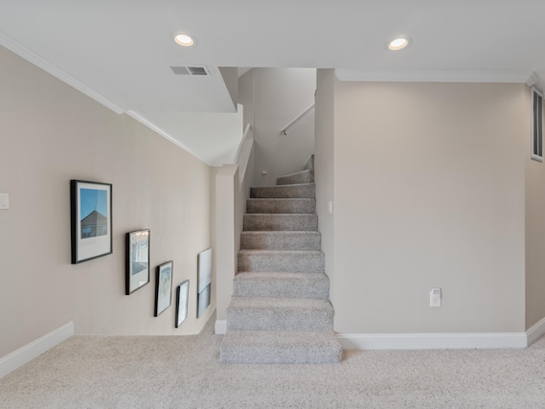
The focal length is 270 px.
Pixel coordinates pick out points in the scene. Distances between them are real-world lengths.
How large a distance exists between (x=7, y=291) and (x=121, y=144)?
5.21 ft

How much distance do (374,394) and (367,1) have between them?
223 cm

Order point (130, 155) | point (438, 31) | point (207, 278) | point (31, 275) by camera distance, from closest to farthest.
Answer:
point (438, 31) < point (31, 275) < point (130, 155) < point (207, 278)

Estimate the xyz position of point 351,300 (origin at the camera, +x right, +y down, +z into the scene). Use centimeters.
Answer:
(65, 78, 217)

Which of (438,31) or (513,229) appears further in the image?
(513,229)

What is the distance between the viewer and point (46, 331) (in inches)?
81.9

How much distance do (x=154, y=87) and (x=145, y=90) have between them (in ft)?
0.40

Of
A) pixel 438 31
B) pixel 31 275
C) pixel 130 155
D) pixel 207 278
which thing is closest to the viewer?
pixel 438 31

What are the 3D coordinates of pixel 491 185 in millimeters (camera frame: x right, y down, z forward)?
(1784, -156, 2122)

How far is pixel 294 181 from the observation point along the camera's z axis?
3.88 m

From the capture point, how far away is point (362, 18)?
150 cm

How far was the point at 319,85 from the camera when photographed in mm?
2990

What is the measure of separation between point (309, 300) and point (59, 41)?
2605mm

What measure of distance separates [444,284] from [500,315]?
528 millimetres

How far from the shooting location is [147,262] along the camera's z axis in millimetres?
3297

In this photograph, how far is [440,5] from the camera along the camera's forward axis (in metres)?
1.39

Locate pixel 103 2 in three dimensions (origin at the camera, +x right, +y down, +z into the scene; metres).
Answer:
(-0.88, -1.06, 1.45)

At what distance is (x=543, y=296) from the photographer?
234 cm

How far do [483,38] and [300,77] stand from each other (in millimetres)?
3315

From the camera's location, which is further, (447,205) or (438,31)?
(447,205)

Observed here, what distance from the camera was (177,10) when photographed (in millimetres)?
1486

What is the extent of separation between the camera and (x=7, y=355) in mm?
1815
